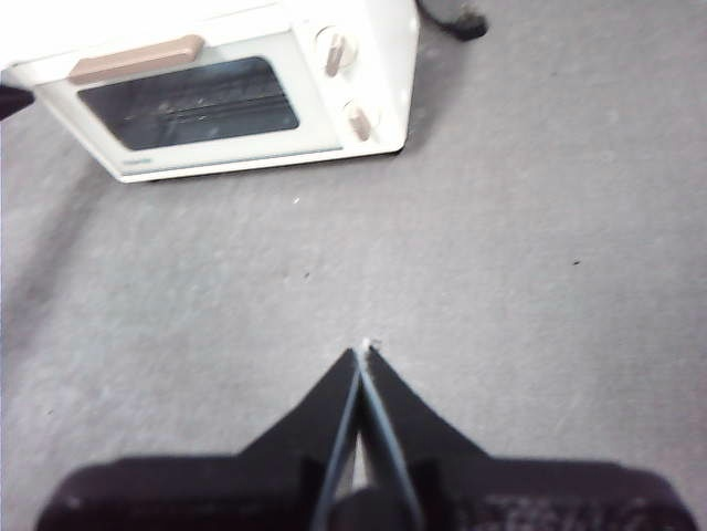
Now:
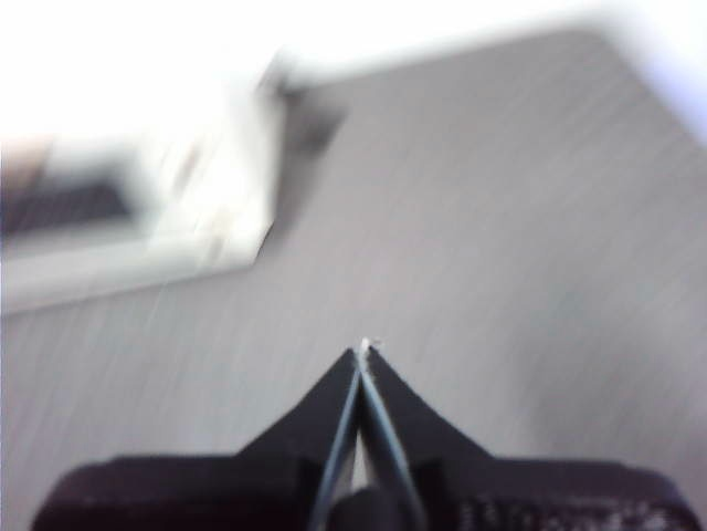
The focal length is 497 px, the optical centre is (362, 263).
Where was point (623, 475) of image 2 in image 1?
on the gripper
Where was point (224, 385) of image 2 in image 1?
[359, 286]
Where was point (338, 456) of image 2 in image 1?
on the gripper
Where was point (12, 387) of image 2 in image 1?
[171, 268]
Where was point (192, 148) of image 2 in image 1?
[341, 36]
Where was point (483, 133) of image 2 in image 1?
[670, 23]
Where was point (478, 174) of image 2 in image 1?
[660, 73]
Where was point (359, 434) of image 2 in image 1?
on the gripper
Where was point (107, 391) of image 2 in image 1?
[252, 279]
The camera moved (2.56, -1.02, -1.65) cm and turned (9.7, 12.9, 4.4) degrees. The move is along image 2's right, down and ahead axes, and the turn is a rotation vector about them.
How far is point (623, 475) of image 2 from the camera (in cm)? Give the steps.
In image 1: it moves with the camera, so can't triangulate
Depth by eye ≈ 5.6 cm
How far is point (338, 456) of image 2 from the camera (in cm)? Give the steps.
In image 1: it moves with the camera, so can't triangulate
Depth by eye ≈ 8.9 cm
